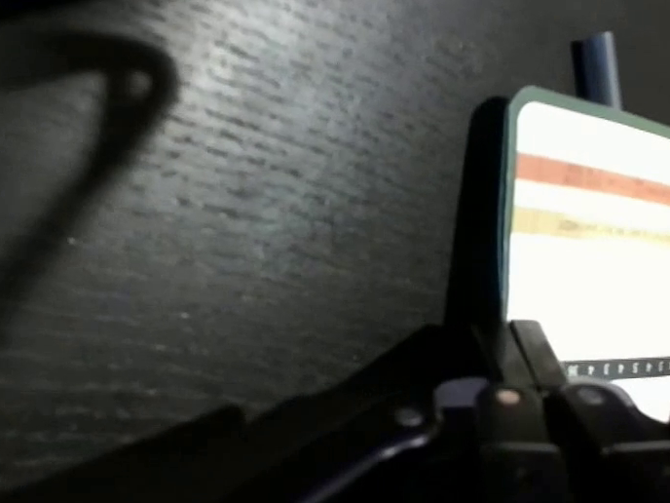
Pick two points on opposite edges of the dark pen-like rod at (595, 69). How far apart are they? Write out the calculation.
Physical size ≈ 1.8 cm
Edges: (591, 35), (599, 103)
Size in pixels = sqrt((599 - 591)^2 + (103 - 35)^2) = 68 px
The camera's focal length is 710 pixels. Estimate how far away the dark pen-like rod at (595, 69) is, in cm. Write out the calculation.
Depth = focal length * physical size / size in pixels = 710 * 1.8 / 68 = 18.8 cm
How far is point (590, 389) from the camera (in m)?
0.13
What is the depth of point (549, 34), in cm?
18.7
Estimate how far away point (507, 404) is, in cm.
12.7
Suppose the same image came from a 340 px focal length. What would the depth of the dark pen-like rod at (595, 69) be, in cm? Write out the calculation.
Depth = focal length * physical size / size in pixels = 340 * 1.8 / 68 = 9.0 cm
